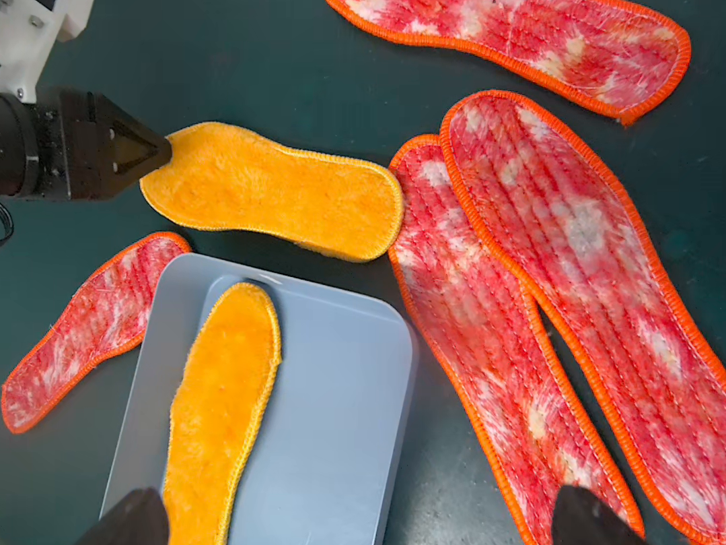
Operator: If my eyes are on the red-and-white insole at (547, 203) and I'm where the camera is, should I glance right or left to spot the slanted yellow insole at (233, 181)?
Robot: Left.
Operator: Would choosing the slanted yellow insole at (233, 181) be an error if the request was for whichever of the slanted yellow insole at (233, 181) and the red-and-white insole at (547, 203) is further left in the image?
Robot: No.
